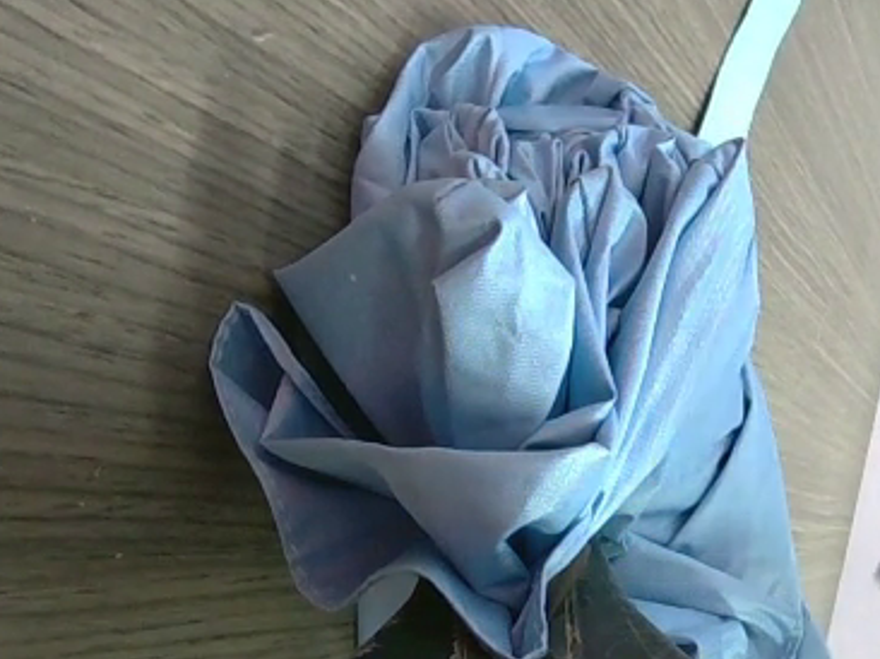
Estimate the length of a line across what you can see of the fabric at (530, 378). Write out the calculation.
Actual span ≈ 7.7 cm
Endpoints: (231, 429), (751, 341)
Span in the image = sqrt((751 - 231)^2 + (429 - 341)^2) = 527 px
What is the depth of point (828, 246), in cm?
44.4
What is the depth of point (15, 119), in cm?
9.9
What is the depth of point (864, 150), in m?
0.48
